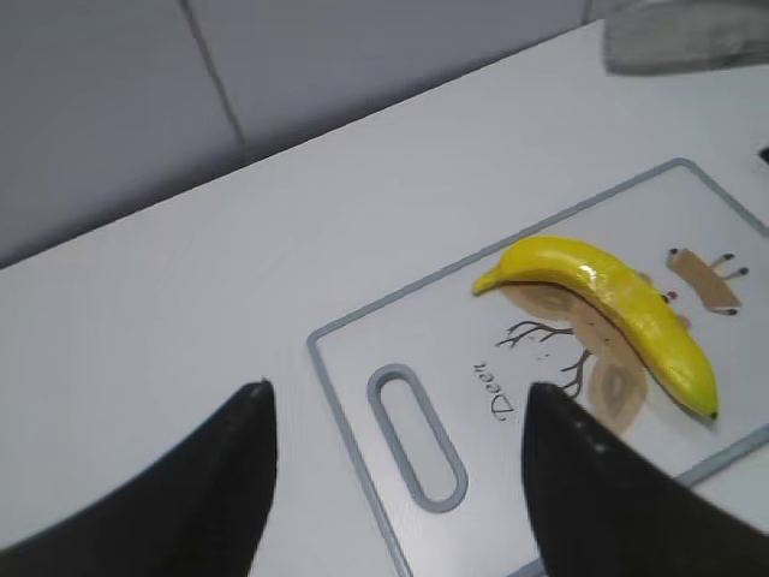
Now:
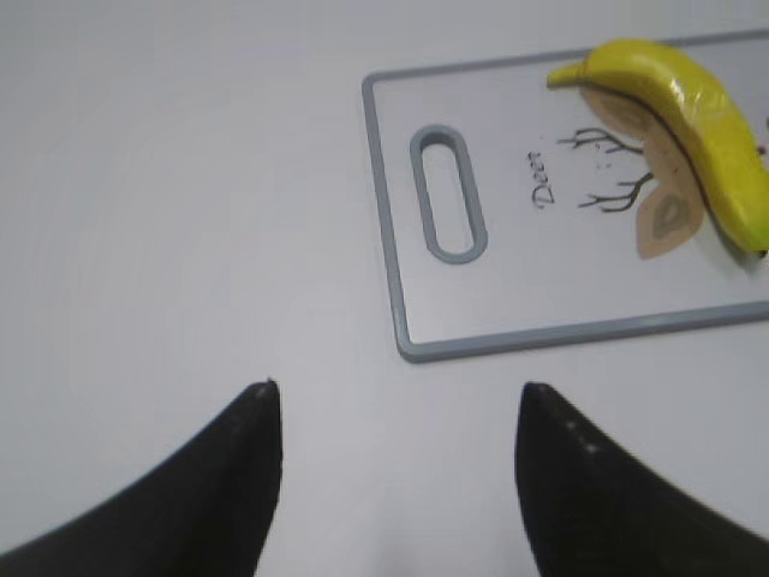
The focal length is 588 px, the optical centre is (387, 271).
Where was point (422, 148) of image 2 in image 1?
[379, 391]
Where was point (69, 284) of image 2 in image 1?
out of view
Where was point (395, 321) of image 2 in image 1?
out of view
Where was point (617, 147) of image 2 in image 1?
[548, 333]
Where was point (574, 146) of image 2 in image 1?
[512, 344]
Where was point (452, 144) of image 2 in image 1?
[405, 377]
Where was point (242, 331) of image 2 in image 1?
out of view
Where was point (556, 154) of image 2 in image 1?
[499, 358]
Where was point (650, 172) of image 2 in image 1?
[586, 349]
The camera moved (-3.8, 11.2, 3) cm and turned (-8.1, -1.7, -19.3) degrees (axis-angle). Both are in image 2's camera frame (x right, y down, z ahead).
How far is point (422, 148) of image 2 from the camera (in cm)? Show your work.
In image 1: (379, 391)
Lens distortion: small
Without the rotation = (379, 391) rotated by (8.1, 1.7, 19.3) degrees = (371, 301)
Parallax in y = 301 - 148 = 153 px
Pixels from centre = 301 - 271 = 30 px
Depth = (focal length · move down - pixels from centre · move ahead) / parallax = (588 · 11.2 - 30 · 3) / 153 = (6585.6 - 90) / 153 = 6495.6 / 153 = 42.5 cm
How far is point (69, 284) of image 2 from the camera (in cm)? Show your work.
In image 1: out of view, so can't triangulate
Estimated depth ≈ 38.7 cm
